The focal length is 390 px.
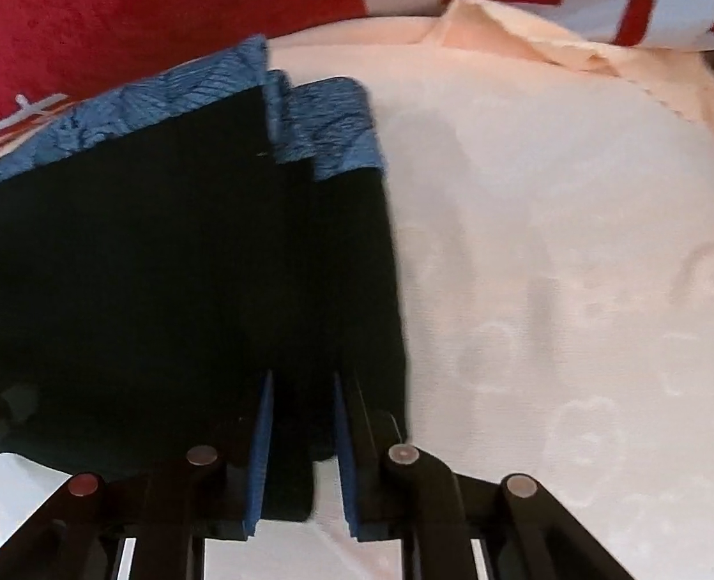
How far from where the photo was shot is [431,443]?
160 mm

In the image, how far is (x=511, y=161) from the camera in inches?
6.94

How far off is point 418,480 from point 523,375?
10.6 centimetres

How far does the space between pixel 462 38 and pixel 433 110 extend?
0.161ft

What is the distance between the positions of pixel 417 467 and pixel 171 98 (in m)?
0.164

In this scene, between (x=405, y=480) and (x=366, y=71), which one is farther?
(x=366, y=71)

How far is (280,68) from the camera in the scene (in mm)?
198

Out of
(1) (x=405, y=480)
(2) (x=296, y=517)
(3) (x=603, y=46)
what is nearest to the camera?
(1) (x=405, y=480)

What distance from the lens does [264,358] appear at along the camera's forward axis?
133 mm

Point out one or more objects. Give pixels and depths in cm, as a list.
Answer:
- peach cloth [568,292]: 16.1 cm
- pants [120,261]: 14.3 cm

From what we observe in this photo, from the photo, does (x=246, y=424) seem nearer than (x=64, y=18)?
Yes

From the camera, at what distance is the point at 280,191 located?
13.6 centimetres

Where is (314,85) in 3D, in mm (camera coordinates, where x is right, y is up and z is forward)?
(-17, 93, 161)

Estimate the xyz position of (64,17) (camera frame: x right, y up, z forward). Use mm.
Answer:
(-163, 159, 136)

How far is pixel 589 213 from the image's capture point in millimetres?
166

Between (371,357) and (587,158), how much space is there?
0.150m

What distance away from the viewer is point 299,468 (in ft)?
0.408

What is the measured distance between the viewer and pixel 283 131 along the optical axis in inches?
5.93
